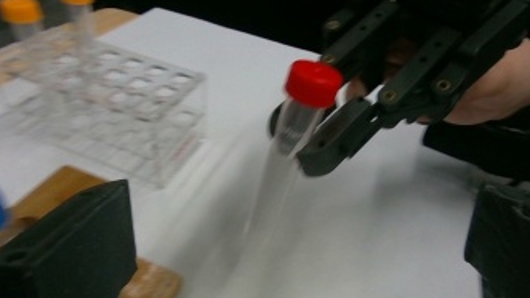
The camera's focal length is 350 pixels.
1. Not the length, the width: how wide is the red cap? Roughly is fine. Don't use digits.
two centimetres
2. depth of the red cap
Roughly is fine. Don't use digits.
thirteen centimetres
